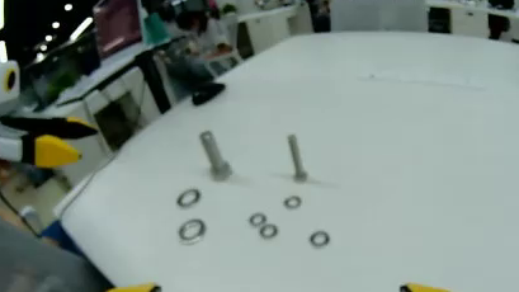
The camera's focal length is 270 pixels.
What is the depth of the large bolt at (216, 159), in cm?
37.4
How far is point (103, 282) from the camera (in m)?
0.275
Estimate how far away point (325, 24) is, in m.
3.575
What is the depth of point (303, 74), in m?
0.658
